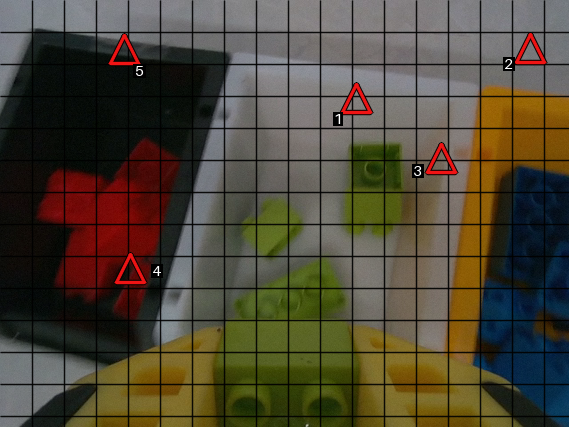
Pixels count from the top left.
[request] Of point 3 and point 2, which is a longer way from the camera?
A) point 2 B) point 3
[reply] A) point 2
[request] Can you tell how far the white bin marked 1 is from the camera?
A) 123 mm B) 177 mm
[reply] B) 177 mm
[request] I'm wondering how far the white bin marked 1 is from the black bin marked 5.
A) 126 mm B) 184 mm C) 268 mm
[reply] A) 126 mm
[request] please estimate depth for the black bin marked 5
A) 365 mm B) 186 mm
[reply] B) 186 mm
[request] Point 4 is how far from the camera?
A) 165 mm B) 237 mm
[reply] B) 237 mm
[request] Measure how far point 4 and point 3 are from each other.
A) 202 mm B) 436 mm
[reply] A) 202 mm
